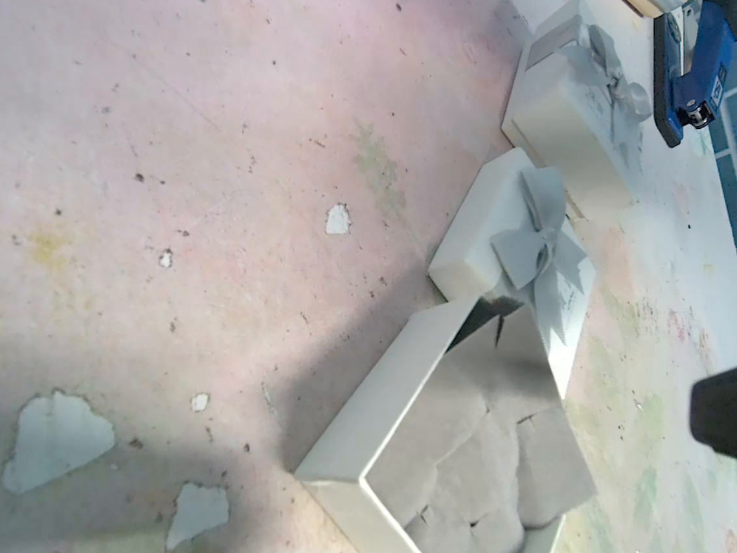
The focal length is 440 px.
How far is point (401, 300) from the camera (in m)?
0.155
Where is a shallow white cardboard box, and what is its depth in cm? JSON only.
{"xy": [464, 269], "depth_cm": 15.3}
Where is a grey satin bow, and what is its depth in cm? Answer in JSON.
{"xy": [601, 71], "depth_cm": 21.4}
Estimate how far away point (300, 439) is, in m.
0.123
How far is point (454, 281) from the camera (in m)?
0.159
